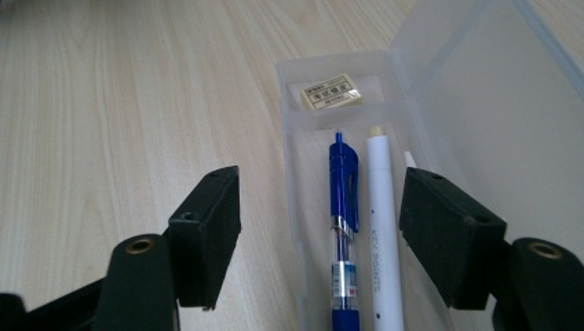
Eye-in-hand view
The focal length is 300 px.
Operator: If this photo were flipped upside down, would the white pen at pixel (387, 311) appear below the cream eraser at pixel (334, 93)?
A. yes
B. no
Robot: B. no
Operator: If you stood beside the camera facing the same way as the lens, which side is the white pen at pixel (387, 311) on, right or left?
A. right
B. left
Robot: A. right
